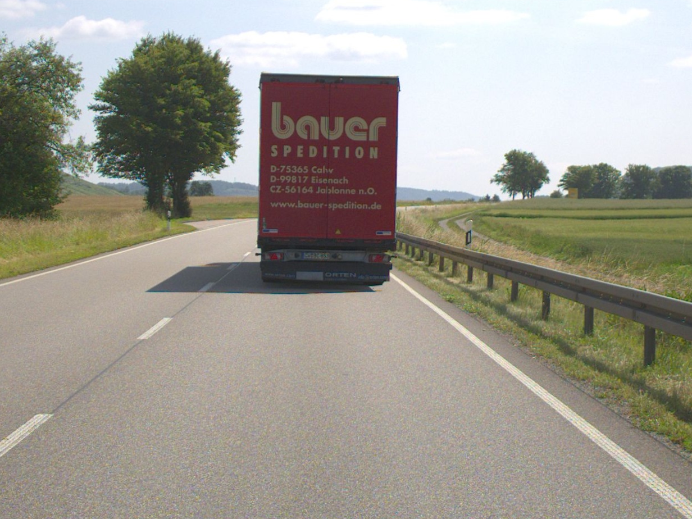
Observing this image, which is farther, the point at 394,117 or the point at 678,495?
the point at 394,117

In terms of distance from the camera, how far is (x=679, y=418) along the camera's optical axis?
13991 millimetres

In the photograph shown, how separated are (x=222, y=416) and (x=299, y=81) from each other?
2103cm

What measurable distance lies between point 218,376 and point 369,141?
17.9 meters

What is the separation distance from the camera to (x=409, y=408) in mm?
14541

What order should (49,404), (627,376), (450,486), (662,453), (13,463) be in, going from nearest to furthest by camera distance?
(450,486), (13,463), (662,453), (49,404), (627,376)

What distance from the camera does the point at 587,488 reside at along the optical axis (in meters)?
10.5

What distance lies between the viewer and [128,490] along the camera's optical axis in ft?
33.8

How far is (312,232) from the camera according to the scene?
34598 millimetres

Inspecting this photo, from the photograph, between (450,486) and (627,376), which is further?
(627,376)

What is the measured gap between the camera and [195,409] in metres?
14.2

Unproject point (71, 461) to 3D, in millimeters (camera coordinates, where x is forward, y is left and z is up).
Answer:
(11398, 1627, -1189)

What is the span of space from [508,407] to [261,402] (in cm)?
190

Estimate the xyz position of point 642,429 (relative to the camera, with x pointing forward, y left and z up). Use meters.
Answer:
(13.39, -2.06, -1.17)

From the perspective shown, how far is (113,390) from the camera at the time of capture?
15.6 metres

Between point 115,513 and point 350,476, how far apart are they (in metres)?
1.86

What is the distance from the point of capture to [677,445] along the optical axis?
12581 mm

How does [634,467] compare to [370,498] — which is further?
[634,467]

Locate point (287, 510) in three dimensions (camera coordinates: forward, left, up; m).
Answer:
(9.70, 0.30, -1.25)

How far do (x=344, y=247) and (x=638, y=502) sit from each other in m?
24.9

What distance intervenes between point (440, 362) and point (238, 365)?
2.09 metres

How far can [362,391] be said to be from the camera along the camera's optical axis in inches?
622

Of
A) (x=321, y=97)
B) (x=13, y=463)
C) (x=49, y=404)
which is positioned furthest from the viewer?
(x=321, y=97)
